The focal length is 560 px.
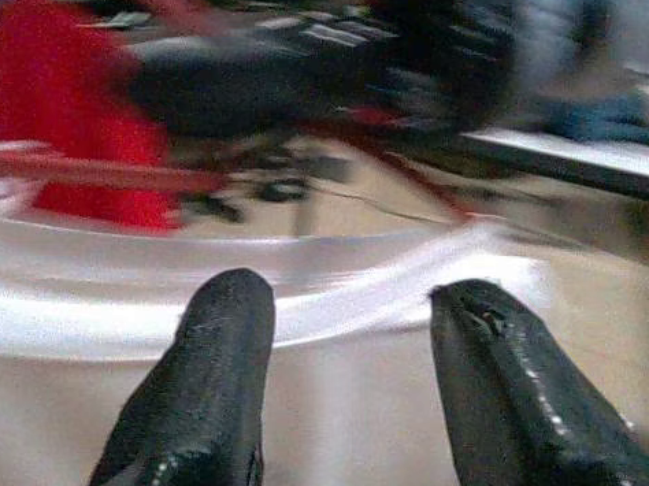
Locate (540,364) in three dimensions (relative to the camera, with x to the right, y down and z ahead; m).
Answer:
(0.027, 0.015, 0.070)

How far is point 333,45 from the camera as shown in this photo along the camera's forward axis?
14.9 cm

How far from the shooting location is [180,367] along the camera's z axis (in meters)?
0.068

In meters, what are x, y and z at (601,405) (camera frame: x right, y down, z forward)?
(0.033, 0.019, 0.066)

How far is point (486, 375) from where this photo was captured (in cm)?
7.2

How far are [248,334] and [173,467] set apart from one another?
0.023 m

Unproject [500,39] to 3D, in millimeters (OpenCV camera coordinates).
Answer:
(45, -52, 144)

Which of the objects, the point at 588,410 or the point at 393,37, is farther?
the point at 393,37

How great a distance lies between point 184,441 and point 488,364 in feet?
0.129

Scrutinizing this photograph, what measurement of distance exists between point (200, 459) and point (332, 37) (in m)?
0.121

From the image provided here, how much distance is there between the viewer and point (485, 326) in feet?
0.255

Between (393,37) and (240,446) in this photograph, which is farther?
(393,37)

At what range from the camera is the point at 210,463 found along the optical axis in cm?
5.8

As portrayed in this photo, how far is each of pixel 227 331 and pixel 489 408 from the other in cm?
3.5

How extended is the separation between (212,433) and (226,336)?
0.055ft

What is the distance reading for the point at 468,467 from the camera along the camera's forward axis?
0.252 feet

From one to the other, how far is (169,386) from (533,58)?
0.413 ft

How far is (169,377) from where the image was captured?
0.067 metres

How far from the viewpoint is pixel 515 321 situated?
7.8cm

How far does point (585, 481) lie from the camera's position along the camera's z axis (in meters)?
0.058
